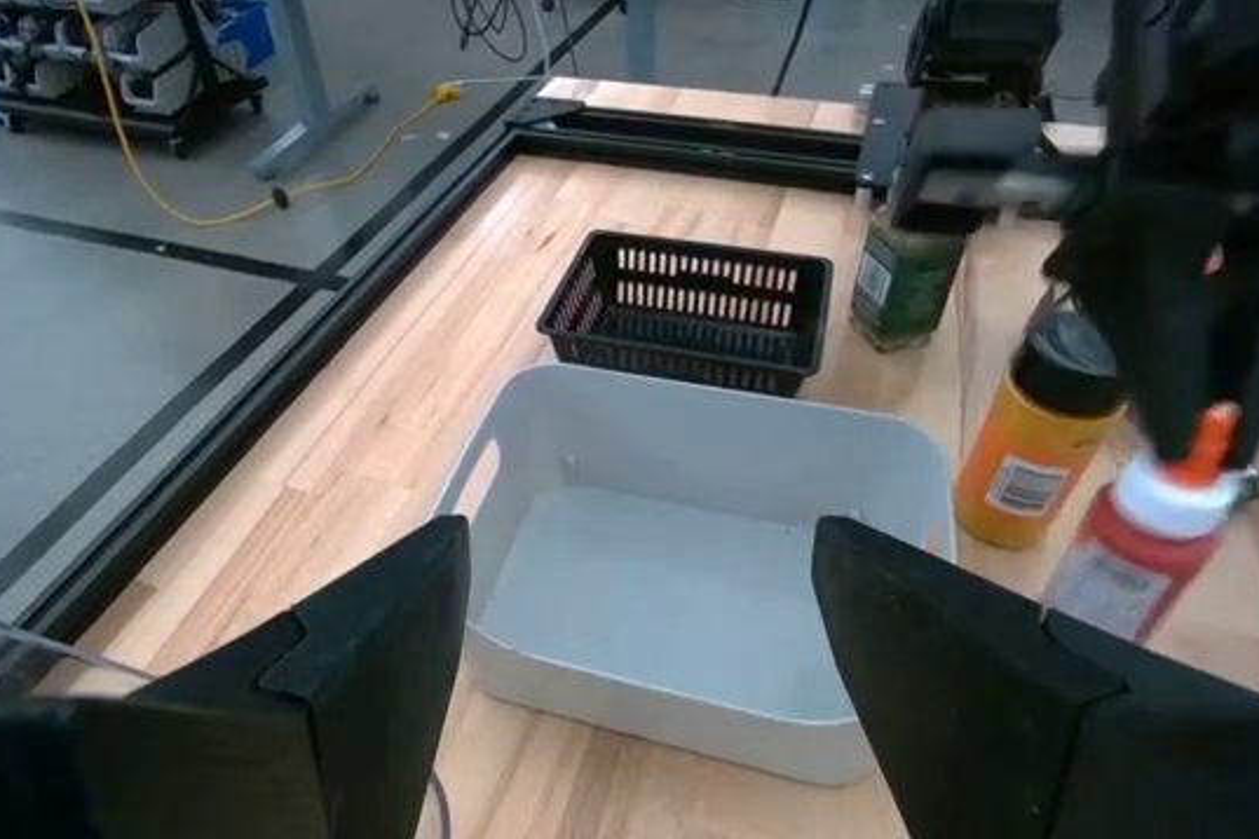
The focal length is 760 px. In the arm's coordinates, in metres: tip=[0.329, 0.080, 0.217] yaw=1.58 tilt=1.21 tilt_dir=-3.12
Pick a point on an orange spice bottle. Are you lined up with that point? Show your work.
Orange spice bottle: at (1058, 401)
Going straight down, the gripper lands: below the picture
Error right in the picture ≈ 0.183 m
Error up in the picture ≈ 0.170 m
Picture right, in the arm's axes = (cos(yaw), sin(yaw)) = (cos(1.58), sin(1.58)) = (-0.009, 1.000)
Picture up, in the arm's axes = (-sin(yaw), cos(yaw)) = (-1.000, -0.009)
Move = error right × picture right + error up × picture up = 0.183 × (-0.009, 1.000) + 0.170 × (-1.000, -0.009) = (-0.172, 0.181) m
Goal = tip + move = (0.329, 0.080) + (-0.172, 0.181) = (0.157, 0.261) m
Length of the move = √((-0.172)² + 0.181²) = 0.250 m
Lined up (within 0.02 m)? 0.250 ≥ 0.02, so no
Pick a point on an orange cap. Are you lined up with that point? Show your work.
Orange cap: at (1194, 474)
Going straight down, the gripper lands: below the picture
Error right in the picture ≈ 0.166 m
Error up in the picture ≈ 0.084 m
Picture right, in the arm's axes = (cos(yaw), sin(yaw)) = (cos(1.58), sin(1.58)) = (-0.009, 1.000)
Picture up, in the arm's axes = (-sin(yaw), cos(yaw)) = (-1.000, -0.009)
Move = error right × picture right + error up × picture up = 0.166 × (-0.009, 1.000) + 0.084 × (-1.000, -0.009) = (-0.085, 0.165) m
Goal = tip + move = (0.329, 0.080) + (-0.085, 0.165) = (0.244, 0.245) m
Length of the move = √((-0.085)² + 0.165²) = 0.186 m
Lined up (within 0.02 m)? 0.186 ≥ 0.02, so no
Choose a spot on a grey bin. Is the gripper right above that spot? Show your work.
Grey bin: at (657, 486)
Going straight down, the gripper lands: below the picture
Error right in the picture ≈ 0.022 m
Error up in the picture ≈ 0.206 m
Picture right, in the arm's axes = (cos(yaw), sin(yaw)) = (cos(1.58), sin(1.58)) = (-0.009, 1.000)
Picture up, in the arm's axes = (-sin(yaw), cos(yaw)) = (-1.000, -0.009)
Move = error right × picture right + error up × picture up = 0.022 × (-0.009, 1.000) + 0.206 × (-1.000, -0.009) = (-0.206, 0.020) m
Goal = tip + move = (0.329, 0.080) + (-0.206, 0.020) = (0.123, 0.100) m
Length of the move = √((-0.206)² + 0.020²) = 0.207 m
Lined up (within 0.02 m)? 0.207 ≥ 0.02, so no
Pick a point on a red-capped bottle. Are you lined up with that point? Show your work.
Red-capped bottle: at (1147, 537)
Going straight down, the gripper lands: below the picture
Error right in the picture ≈ 0.162 m
Error up in the picture ≈ 0.083 m
Picture right, in the arm's axes = (cos(yaw), sin(yaw)) = (cos(1.58), sin(1.58)) = (-0.009, 1.000)
Picture up, in the arm's axes = (-sin(yaw), cos(yaw)) = (-1.000, -0.009)
Move = error right × picture right + error up × picture up = 0.162 × (-0.009, 1.000) + 0.083 × (-1.000, -0.009) = (-0.084, 0.161) m
Goal = tip + move = (0.329, 0.080) + (-0.084, 0.161) = (0.245, 0.241) m
Length of the move = √((-0.084)² + 0.161²) = 0.182 m
Lined up (within 0.02 m)? 0.182 ≥ 0.02, so no
